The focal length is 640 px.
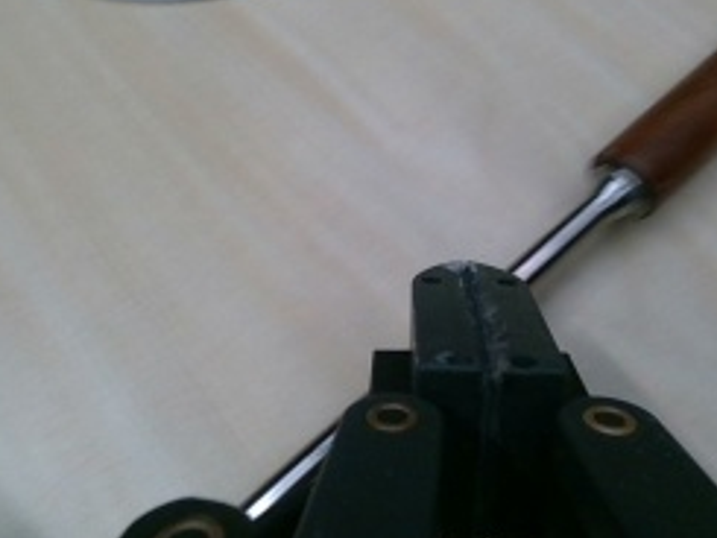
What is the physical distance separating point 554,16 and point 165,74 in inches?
4.08

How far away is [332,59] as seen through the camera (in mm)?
166

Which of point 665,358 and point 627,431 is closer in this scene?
point 627,431

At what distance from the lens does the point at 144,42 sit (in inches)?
6.97

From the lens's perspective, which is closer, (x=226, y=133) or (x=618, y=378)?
(x=618, y=378)

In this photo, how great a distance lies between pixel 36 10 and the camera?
0.188 metres

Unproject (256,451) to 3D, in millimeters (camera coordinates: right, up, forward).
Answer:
(-20, -37, 130)

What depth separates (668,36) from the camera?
154mm

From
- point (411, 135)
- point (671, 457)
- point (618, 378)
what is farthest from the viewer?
point (411, 135)

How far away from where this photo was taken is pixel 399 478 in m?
0.060

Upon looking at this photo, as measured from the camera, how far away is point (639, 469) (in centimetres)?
5.9

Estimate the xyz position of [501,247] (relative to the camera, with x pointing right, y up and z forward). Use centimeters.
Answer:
(3.2, 0.5, 14.0)

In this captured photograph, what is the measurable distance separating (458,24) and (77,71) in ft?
0.339

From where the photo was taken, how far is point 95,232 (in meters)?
0.156

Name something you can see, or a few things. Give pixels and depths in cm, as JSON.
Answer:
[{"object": "shaft", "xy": [566, 238], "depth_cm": 13.5}]

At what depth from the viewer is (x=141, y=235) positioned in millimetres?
154

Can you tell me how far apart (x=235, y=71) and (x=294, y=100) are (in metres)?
0.019

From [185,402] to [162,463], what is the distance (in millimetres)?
13
